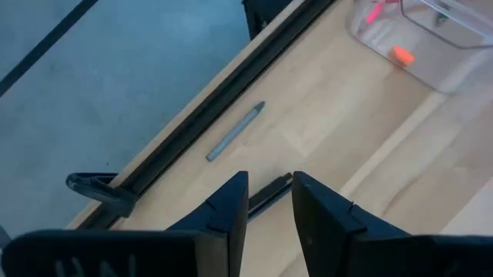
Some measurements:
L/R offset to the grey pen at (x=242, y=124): left by 0.7 in
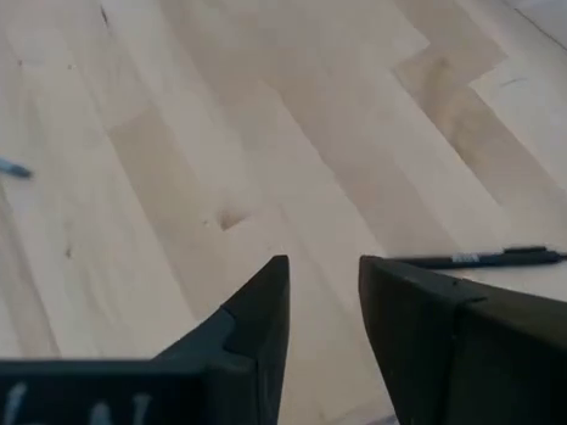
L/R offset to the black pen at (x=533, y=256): right by 6.1 in
